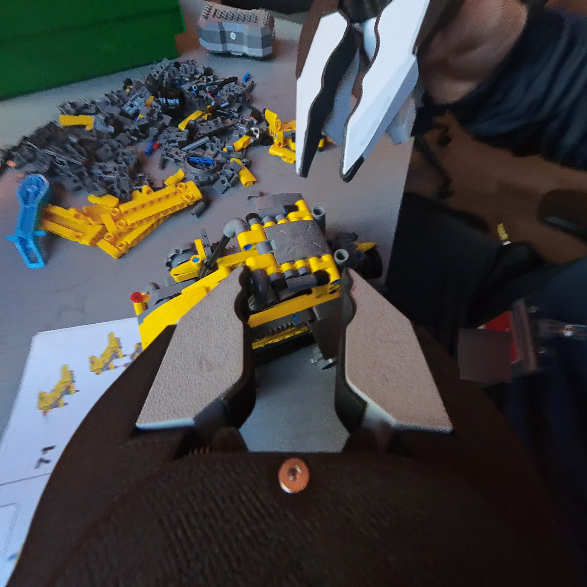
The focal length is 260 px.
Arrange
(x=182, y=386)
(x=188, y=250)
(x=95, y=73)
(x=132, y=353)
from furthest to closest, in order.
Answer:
(x=95, y=73), (x=132, y=353), (x=188, y=250), (x=182, y=386)

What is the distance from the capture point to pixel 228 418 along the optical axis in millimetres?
70

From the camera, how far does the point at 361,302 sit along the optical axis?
102mm

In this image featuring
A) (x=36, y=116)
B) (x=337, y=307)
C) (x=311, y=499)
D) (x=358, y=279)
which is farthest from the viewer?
(x=36, y=116)

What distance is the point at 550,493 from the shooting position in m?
0.192

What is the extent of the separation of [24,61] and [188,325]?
440 millimetres

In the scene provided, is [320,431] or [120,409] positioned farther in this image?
[320,431]

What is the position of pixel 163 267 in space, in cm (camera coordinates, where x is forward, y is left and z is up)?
(23.8, 11.8, 2.3)

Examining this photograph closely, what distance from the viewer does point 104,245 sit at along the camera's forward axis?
233mm

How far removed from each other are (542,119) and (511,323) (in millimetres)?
194

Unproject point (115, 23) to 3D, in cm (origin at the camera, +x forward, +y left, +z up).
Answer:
(31.7, 21.4, 32.4)

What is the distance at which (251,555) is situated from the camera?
1.59 inches

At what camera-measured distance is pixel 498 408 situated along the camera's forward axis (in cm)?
22.8

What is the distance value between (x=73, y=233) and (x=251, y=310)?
0.213 metres

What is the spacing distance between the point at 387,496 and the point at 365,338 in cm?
4.5

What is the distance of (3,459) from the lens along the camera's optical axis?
0.165 metres

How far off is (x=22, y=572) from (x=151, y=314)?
0.357 feet

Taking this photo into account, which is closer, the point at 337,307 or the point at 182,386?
the point at 182,386

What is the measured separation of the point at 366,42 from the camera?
0.176 meters

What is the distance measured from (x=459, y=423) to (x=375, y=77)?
0.167m

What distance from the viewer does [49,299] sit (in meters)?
0.219

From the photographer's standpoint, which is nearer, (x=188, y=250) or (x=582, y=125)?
(x=188, y=250)

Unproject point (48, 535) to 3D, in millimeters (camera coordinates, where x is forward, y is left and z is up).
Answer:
(46, 43, -43)
